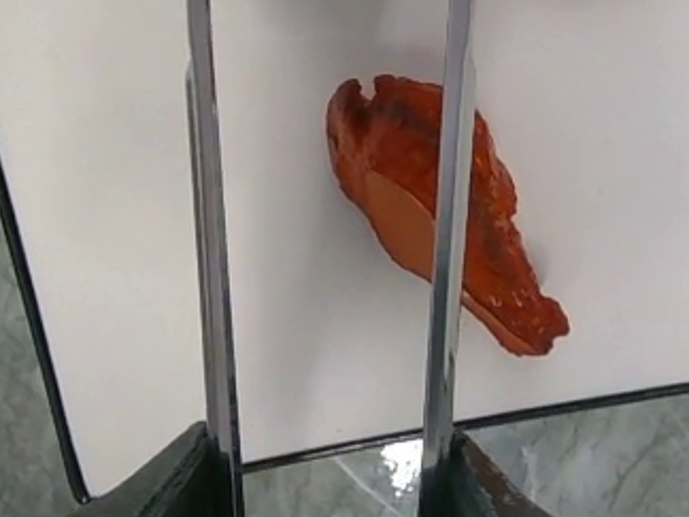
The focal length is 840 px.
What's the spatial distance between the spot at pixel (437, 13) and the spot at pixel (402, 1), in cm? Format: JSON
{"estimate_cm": 0.8}
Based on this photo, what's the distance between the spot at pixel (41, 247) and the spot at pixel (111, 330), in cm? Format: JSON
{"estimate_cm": 2.4}
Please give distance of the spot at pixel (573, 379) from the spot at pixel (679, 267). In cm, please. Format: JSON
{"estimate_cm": 3.7}
